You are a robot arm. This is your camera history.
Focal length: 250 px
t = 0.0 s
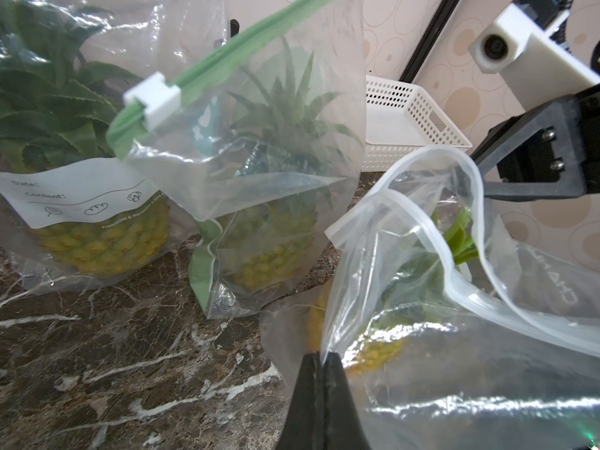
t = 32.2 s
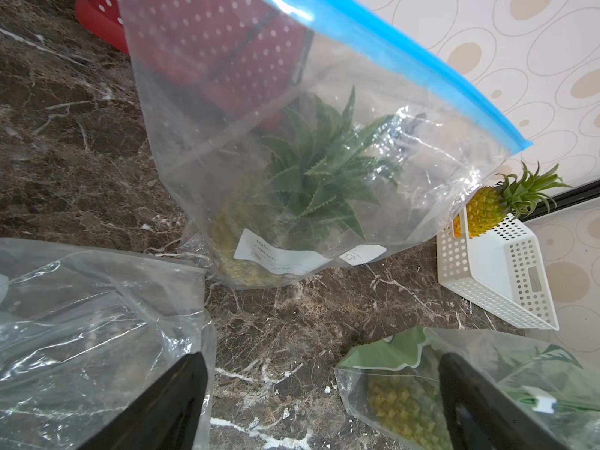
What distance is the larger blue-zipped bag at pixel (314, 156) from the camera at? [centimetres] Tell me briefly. Close to 12.9 centimetres.
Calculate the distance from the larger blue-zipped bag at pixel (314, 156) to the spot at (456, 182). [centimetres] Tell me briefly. Around 11.2 centimetres, point to point.
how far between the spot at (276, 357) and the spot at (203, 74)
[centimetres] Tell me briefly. I get 31.1 centimetres.
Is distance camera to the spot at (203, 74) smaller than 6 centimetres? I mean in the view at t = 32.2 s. No.
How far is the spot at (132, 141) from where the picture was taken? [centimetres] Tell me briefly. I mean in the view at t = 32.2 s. It's about 33.5 centimetres away.
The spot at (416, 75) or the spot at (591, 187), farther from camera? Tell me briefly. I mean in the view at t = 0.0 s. The spot at (416, 75).
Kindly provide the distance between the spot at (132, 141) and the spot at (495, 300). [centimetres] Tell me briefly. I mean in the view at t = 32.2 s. I'd say 70.0 centimetres.
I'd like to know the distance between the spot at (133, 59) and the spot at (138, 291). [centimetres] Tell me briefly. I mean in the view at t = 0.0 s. 23.4 centimetres or so.
